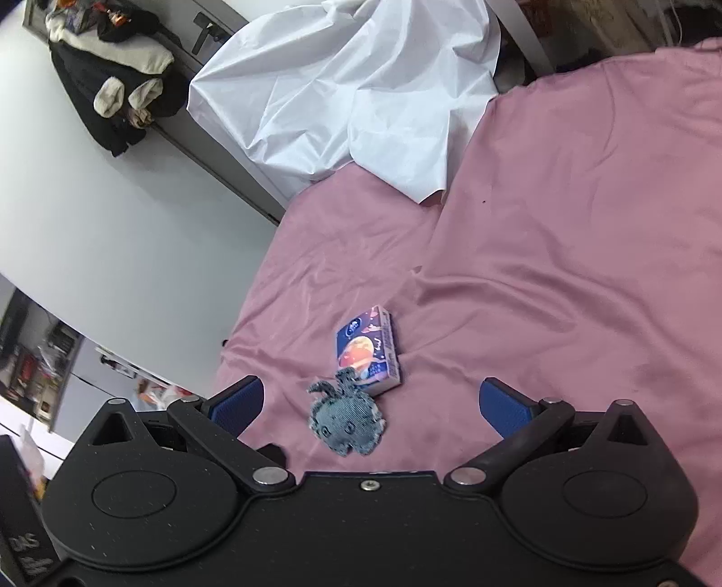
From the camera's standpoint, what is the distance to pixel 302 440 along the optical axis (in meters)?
0.280

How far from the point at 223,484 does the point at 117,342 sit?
4.454ft

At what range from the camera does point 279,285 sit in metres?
0.460

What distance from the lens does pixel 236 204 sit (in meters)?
1.466

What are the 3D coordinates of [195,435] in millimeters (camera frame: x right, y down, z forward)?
(-41, 33, 67)

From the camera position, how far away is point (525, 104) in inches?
11.23

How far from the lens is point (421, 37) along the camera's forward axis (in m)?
0.398

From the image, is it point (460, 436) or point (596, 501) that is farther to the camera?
point (460, 436)

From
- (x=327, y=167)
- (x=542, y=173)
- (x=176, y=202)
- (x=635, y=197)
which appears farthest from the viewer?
(x=176, y=202)

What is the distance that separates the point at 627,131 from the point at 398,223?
0.803 ft

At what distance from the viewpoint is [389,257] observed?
12.89 inches

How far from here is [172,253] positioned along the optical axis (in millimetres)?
1224

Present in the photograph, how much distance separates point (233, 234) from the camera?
1452mm

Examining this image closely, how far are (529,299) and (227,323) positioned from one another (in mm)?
1403

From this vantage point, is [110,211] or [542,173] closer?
[542,173]

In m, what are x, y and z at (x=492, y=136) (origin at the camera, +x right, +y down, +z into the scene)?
(0.125, -0.164, 0.299)

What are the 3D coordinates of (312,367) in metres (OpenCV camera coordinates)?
(-0.056, 0.067, 0.319)

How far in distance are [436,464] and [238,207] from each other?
1544mm

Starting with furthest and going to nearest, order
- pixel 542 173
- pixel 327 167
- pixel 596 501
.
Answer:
pixel 327 167
pixel 542 173
pixel 596 501

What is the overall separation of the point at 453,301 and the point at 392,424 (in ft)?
0.327

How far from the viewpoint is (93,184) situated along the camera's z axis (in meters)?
0.951

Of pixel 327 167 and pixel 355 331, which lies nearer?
pixel 355 331

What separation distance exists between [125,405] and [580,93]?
395 mm
